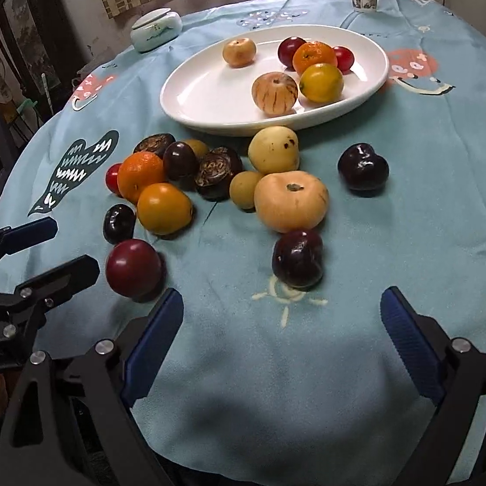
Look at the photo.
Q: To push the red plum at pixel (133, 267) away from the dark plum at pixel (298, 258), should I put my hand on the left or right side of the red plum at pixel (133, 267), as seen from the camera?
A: right
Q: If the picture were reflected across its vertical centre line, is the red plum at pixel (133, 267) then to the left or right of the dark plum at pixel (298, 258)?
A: right
